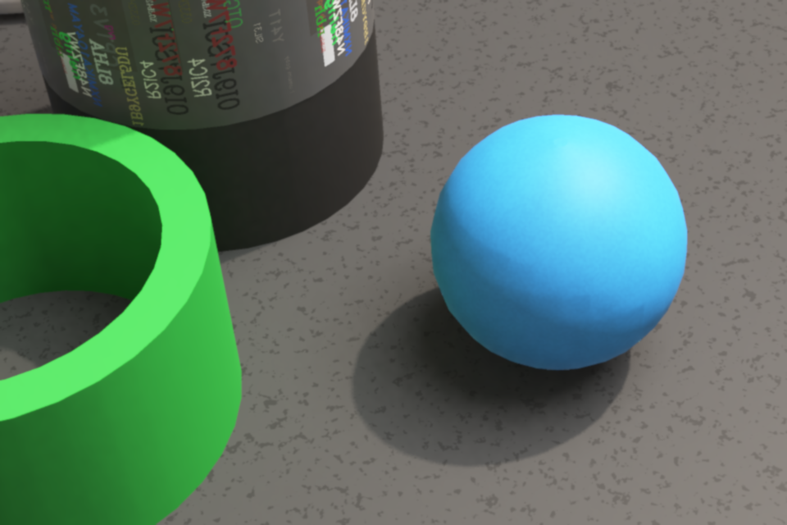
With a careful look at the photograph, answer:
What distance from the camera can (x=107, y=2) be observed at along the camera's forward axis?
30.2cm

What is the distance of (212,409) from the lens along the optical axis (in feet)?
0.959

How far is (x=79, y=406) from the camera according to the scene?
0.256 metres

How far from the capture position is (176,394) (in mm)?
276

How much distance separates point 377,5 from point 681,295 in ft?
0.510

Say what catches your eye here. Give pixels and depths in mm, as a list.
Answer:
- ball [558, 242]: 276 mm

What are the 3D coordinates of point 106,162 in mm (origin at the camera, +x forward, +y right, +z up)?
(307, -65, 23)

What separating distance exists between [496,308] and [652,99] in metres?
0.128

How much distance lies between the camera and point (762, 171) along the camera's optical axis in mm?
362

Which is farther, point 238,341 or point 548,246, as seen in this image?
point 238,341

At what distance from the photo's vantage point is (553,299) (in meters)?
0.278

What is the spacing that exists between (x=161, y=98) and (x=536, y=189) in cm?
9.5

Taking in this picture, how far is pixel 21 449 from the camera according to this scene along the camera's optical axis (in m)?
0.255

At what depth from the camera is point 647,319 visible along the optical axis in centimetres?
28.9

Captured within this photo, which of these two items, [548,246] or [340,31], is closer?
[548,246]

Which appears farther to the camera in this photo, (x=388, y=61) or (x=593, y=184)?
(x=388, y=61)

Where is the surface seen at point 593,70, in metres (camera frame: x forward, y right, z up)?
(0.399, 0.059, 0.057)
